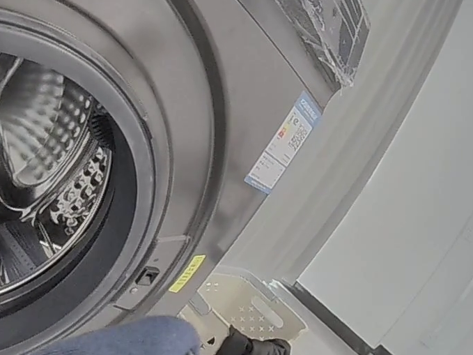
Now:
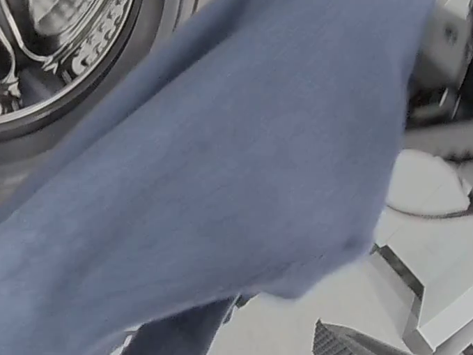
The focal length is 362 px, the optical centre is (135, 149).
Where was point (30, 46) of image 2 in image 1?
[7, 199]
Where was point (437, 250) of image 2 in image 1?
[431, 347]
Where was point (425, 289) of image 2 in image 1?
out of view
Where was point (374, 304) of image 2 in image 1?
out of view
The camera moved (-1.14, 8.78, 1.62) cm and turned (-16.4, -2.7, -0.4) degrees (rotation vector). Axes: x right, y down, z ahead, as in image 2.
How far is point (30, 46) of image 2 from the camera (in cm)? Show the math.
Same point in image 1: (7, 199)
Lens distortion: too large to triangulate
Depth ≈ 59.1 cm
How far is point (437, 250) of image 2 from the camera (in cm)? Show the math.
Same point in image 1: (431, 347)
Lens distortion: too large to triangulate
Depth ≈ 186.2 cm
